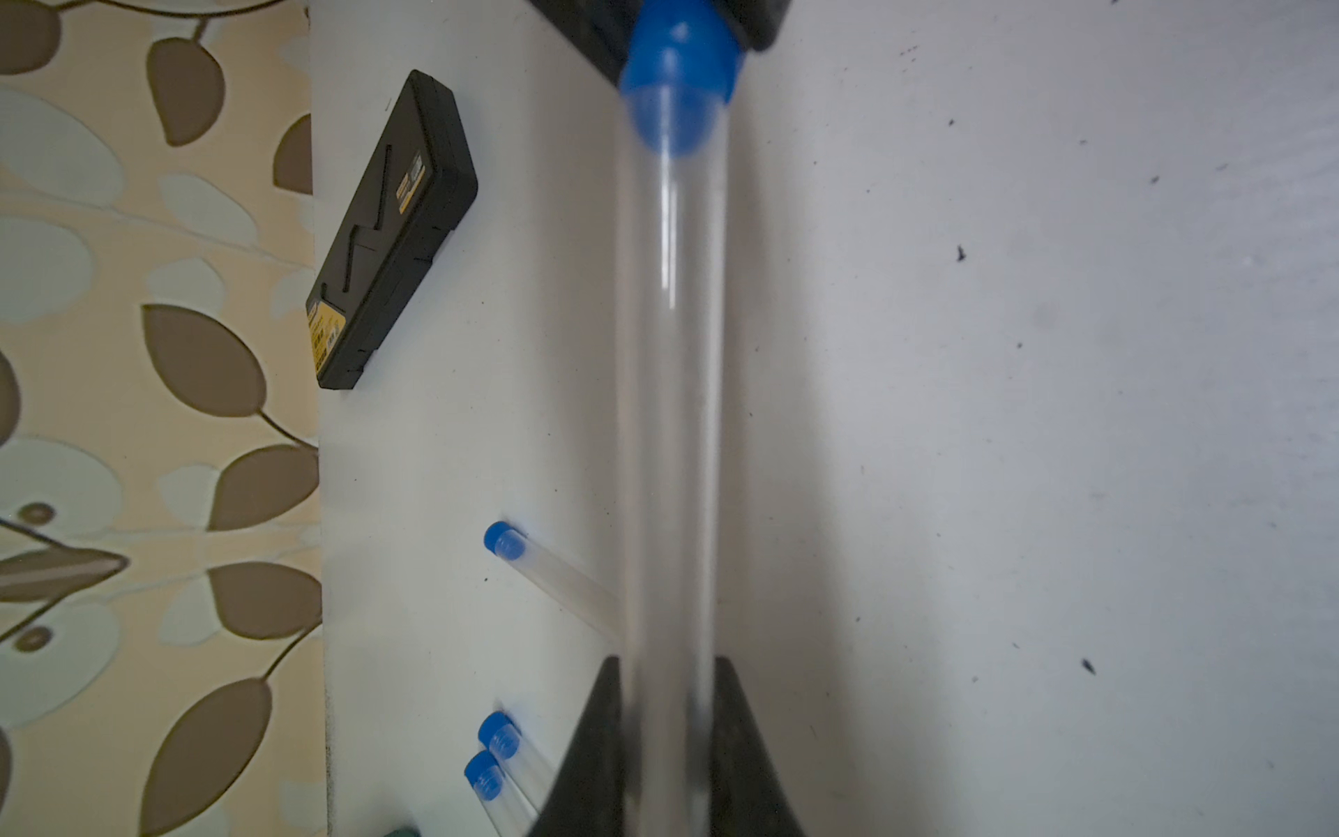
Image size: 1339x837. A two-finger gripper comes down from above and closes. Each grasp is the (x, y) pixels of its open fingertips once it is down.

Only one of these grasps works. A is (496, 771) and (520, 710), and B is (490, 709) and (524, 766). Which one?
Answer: B

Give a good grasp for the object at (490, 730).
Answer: [[482, 674], [536, 799]]

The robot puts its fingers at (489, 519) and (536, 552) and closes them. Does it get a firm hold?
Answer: Yes

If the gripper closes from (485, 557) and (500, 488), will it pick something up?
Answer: No

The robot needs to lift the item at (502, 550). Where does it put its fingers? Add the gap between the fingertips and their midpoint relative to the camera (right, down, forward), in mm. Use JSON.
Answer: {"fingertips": [[505, 571], [515, 507]], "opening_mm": 36, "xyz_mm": [-88, 63, 259]}

